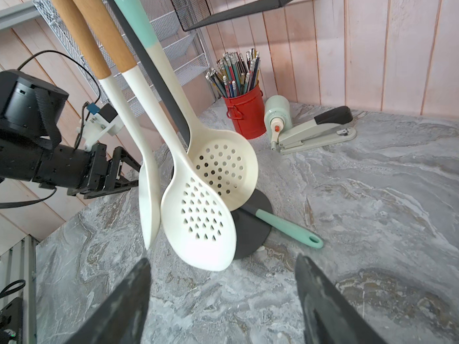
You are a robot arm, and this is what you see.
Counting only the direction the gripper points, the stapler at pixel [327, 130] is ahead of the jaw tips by 35 cm.
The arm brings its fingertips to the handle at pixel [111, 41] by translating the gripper 10 cm to the left, 8 cm up and 15 cm forward.
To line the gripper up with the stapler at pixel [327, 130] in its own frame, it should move 20 cm to the right and 9 cm down.
